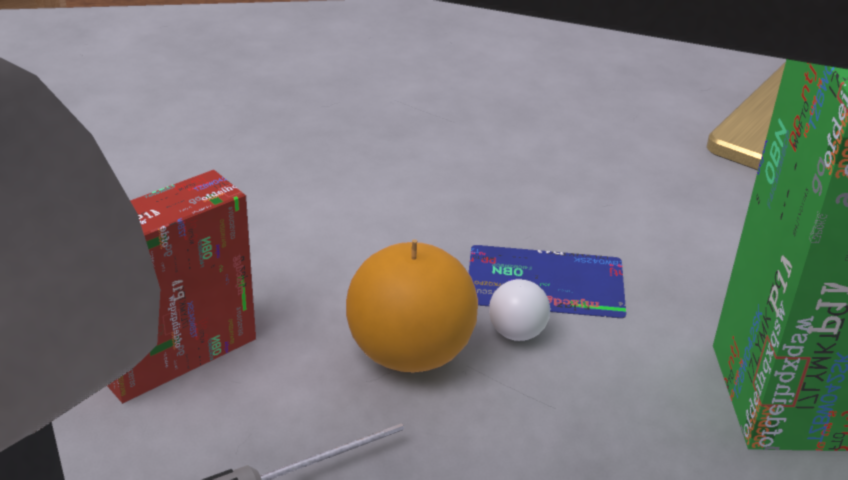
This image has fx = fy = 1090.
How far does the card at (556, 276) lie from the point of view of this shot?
approx. 60.5 centimetres
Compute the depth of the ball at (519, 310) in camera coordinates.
approx. 54.1 centimetres
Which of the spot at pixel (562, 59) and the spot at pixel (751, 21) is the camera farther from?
the spot at pixel (562, 59)
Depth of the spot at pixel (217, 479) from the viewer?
approx. 45.7 centimetres
